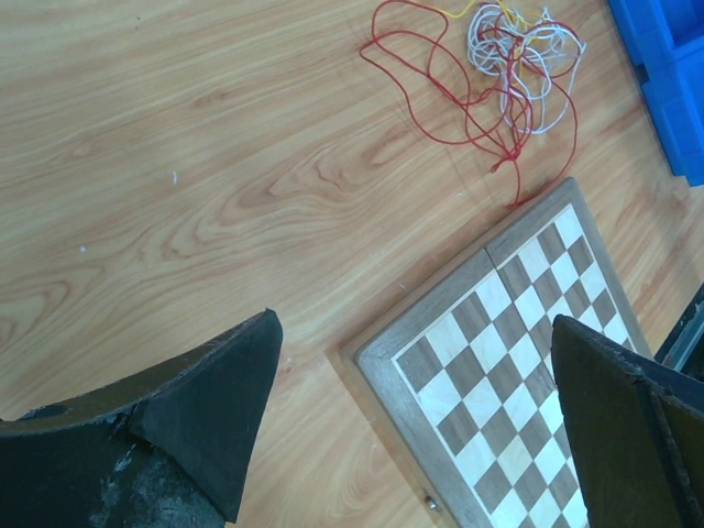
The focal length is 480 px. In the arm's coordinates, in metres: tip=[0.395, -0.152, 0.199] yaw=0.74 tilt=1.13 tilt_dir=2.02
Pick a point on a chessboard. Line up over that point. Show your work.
Chessboard: pixel (455, 360)
Going straight down, the gripper lands at: (261, 330)
Offset right in the image: about 0.143 m
Offset up in the image: about -0.020 m
Image right, in the arm's axes = (cos(yaw), sin(yaw)) = (cos(0.74), sin(0.74)) = (0.738, 0.674)
Image up, in the arm's axes = (-sin(yaw), cos(yaw)) = (-0.674, 0.738)
Move = offset right * image right + offset up * image up = 0.143 * (0.738, 0.674) + (-0.020) * (-0.674, 0.738) = (0.119, 0.082) m
Goal = tip + move = (0.395, -0.152) + (0.119, 0.082) = (0.514, -0.070) m
Distance to move = sqrt(0.119^2 + 0.082^2) = 0.145 m
Lined up to begin with (within 0.02 m)? 0.145 >= 0.02, so no
